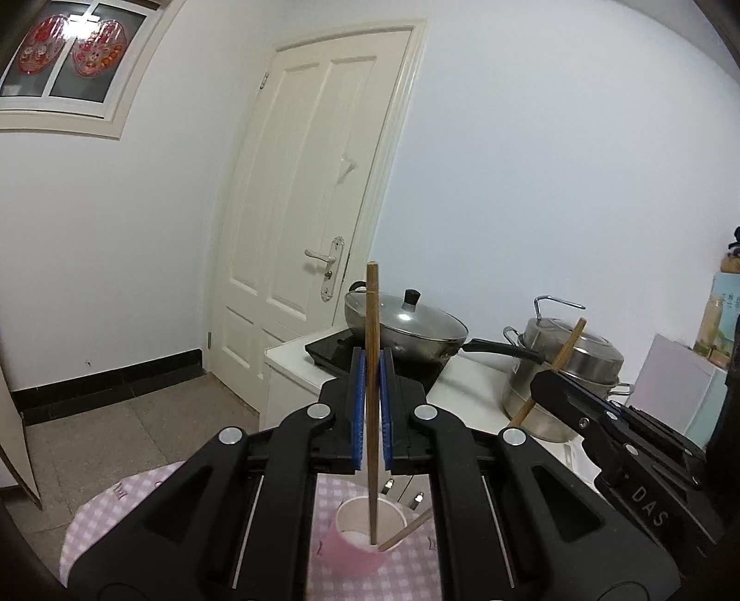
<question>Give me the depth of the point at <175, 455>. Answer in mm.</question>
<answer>The camera sees the point at <175, 455> at a depth of 848 millimeters.</answer>
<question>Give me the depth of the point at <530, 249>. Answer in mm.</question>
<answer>The camera sees the point at <530, 249> at a depth of 783 millimeters.</answer>
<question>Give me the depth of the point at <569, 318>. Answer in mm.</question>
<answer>The camera sees the point at <569, 318> at a depth of 737 millimeters.</answer>
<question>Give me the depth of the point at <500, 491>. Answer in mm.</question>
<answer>The camera sees the point at <500, 491> at a depth of 53 millimeters.</answer>
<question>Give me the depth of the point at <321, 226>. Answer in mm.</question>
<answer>The camera sees the point at <321, 226> at a depth of 1093 millimeters.</answer>
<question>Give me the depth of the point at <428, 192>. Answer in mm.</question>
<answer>The camera sees the point at <428, 192> at a depth of 907 millimeters.</answer>
